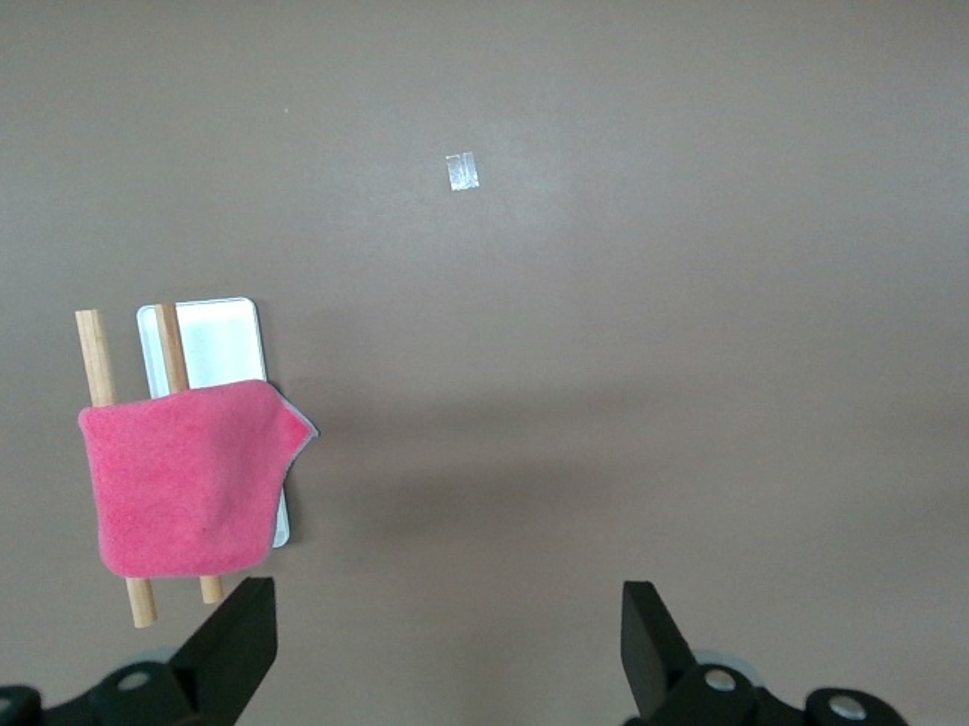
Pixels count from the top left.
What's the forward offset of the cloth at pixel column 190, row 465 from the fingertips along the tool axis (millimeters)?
About 275 millimeters.

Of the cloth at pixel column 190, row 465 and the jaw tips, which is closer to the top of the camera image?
The cloth at pixel column 190, row 465.

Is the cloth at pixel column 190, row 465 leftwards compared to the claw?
yes

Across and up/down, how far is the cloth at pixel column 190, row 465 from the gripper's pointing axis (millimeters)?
217 millimeters to the left and 35 millimeters down.

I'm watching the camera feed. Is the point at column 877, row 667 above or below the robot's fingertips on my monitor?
Below.

